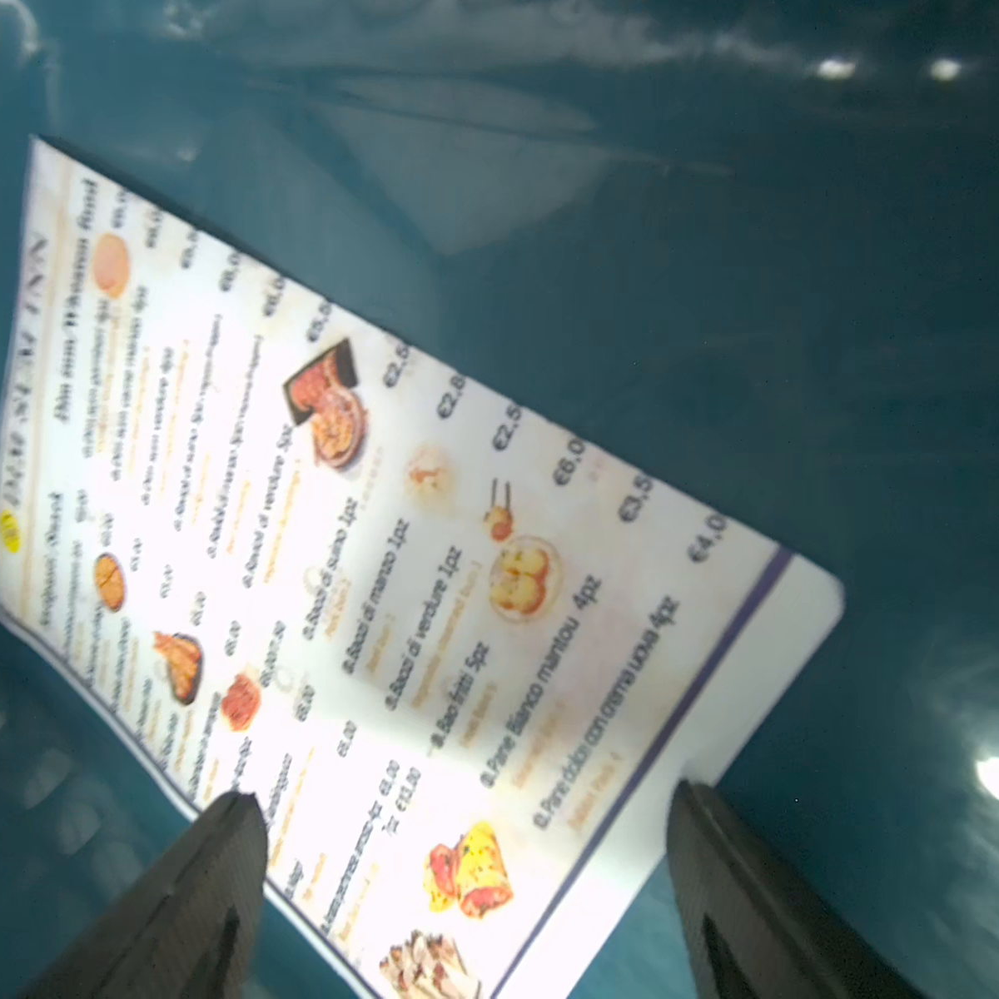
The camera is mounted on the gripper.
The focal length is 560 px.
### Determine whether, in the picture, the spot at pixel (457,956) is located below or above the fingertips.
below

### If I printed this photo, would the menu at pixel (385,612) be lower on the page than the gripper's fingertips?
no

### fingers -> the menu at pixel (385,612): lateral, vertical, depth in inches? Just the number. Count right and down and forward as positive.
-0.7, -0.7, 1.2

